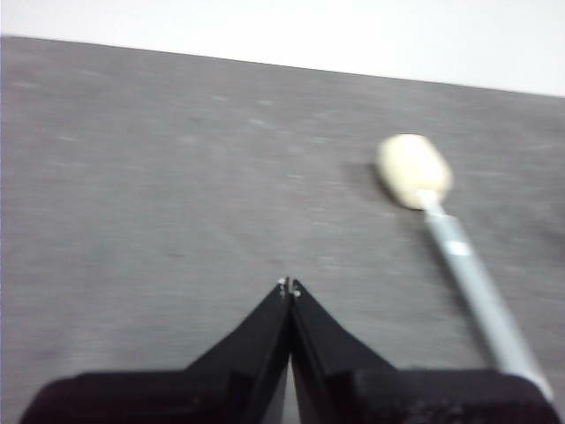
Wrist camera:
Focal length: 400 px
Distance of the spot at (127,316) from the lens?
24.0 centimeters
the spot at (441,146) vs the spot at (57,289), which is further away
The spot at (441,146)
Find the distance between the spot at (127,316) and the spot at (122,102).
33.4 centimeters
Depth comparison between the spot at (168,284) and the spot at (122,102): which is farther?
The spot at (122,102)
